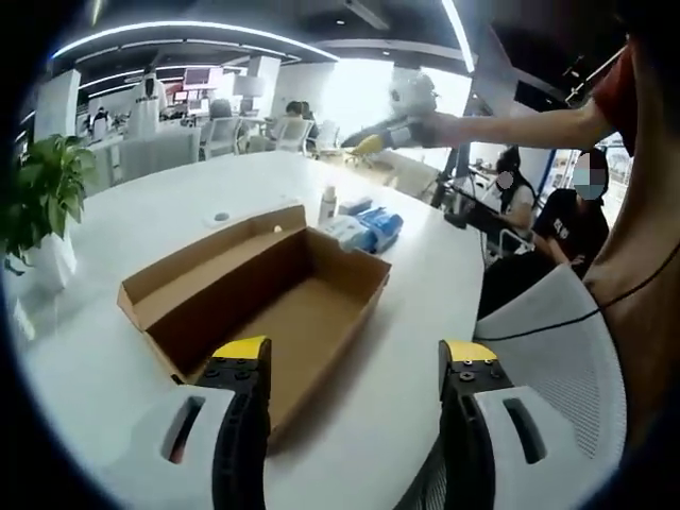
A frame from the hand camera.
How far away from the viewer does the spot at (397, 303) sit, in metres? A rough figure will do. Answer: 0.39m
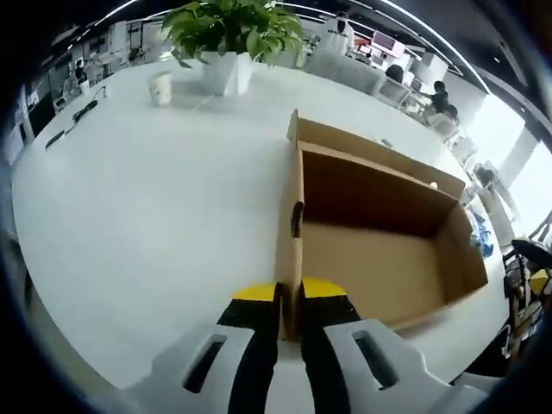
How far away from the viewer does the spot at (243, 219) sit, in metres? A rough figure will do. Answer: 0.21m
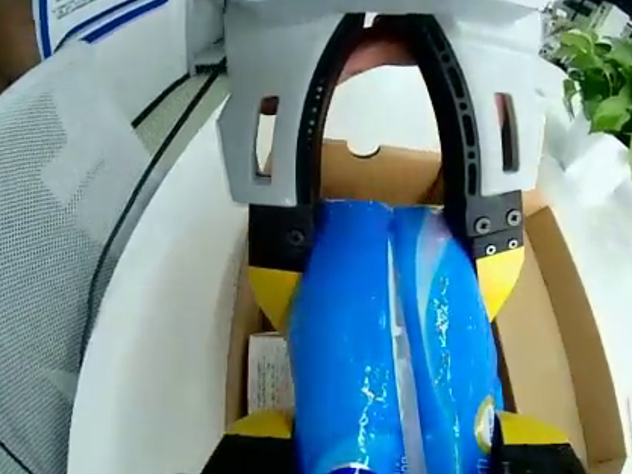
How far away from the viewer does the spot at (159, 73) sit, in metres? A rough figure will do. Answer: 1.74m
